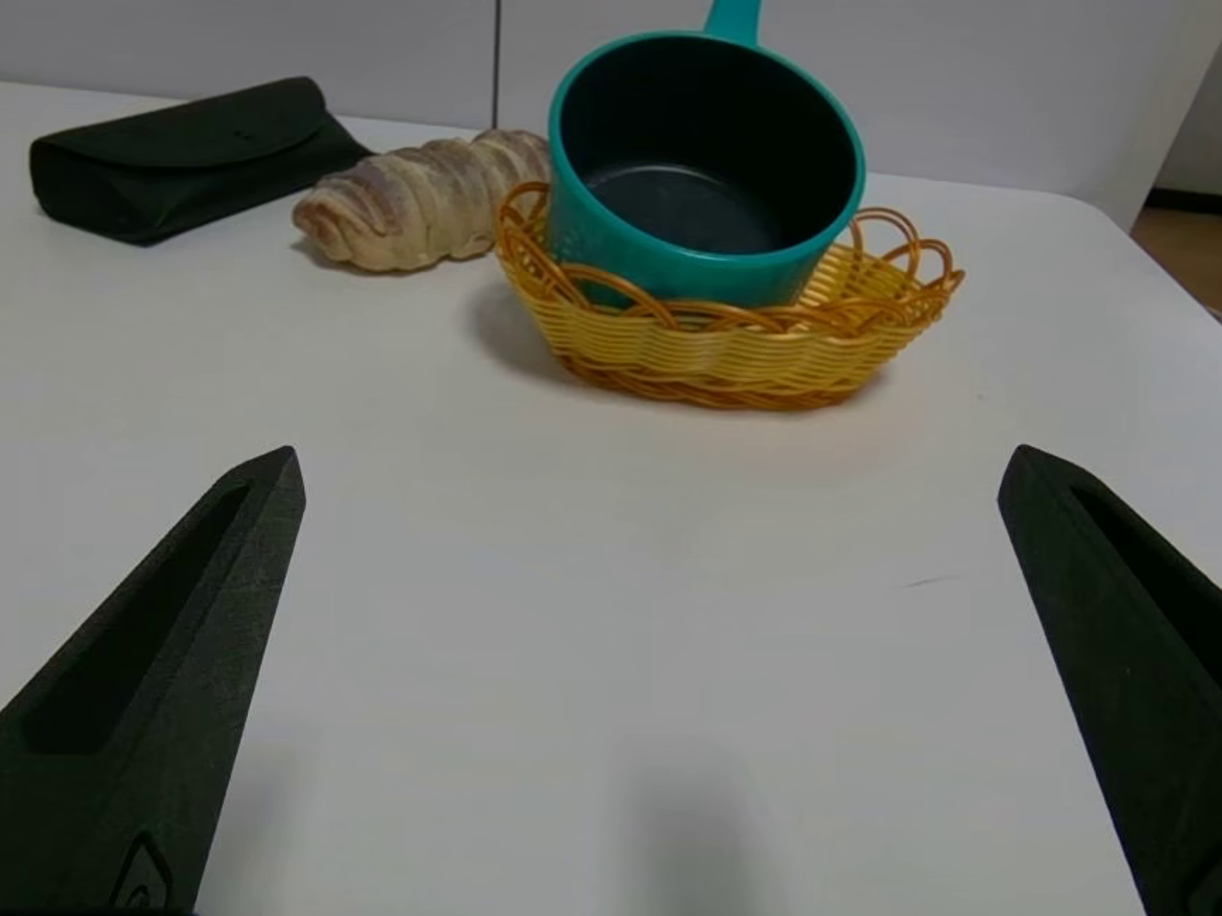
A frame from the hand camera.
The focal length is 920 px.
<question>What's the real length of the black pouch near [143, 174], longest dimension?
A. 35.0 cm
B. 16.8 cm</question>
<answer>B</answer>
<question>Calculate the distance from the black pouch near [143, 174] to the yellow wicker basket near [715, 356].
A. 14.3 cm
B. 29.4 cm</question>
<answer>B</answer>
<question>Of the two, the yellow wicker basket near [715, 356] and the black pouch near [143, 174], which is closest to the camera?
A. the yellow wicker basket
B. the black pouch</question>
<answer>A</answer>
